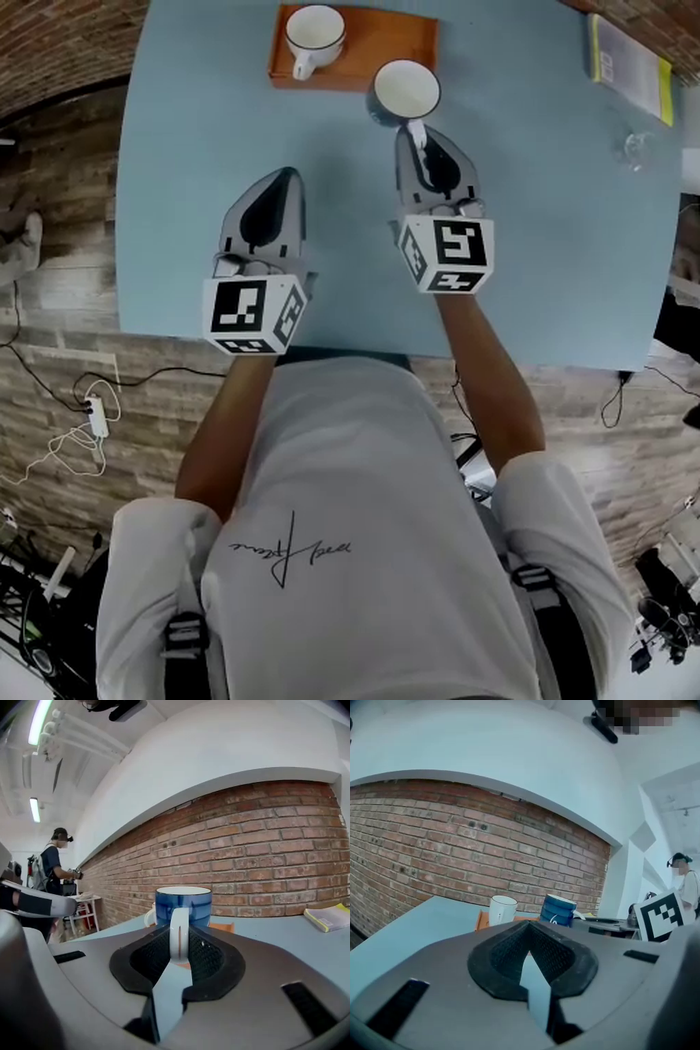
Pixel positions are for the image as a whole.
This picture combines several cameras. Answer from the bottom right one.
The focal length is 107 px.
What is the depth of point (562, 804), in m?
0.53
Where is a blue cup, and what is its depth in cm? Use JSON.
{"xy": [558, 911], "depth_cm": 19.8}
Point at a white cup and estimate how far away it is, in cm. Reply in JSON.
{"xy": [502, 909], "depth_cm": 25.5}
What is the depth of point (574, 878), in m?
0.74
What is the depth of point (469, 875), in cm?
54.6
